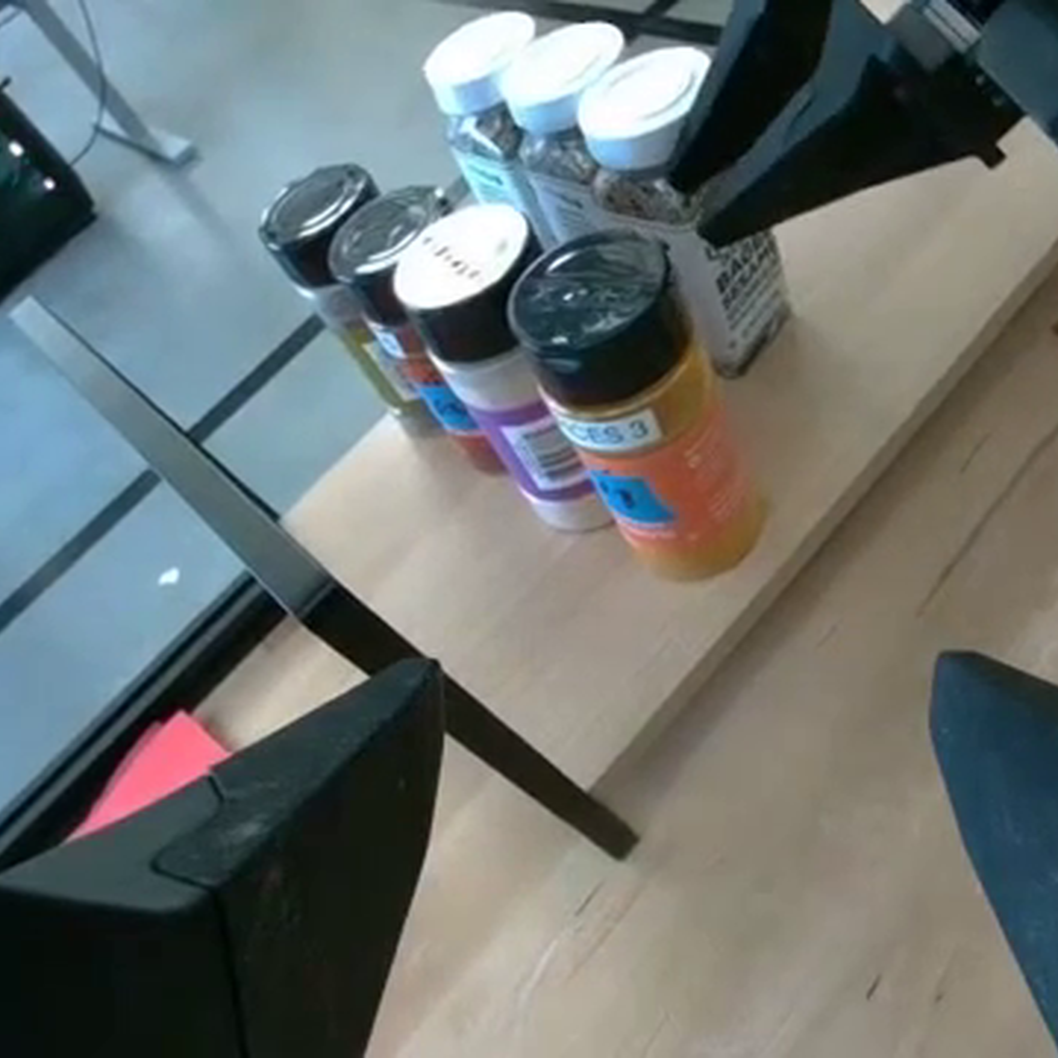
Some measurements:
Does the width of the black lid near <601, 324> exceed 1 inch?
Yes.
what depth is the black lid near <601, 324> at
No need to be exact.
Estimated at 9 inches.
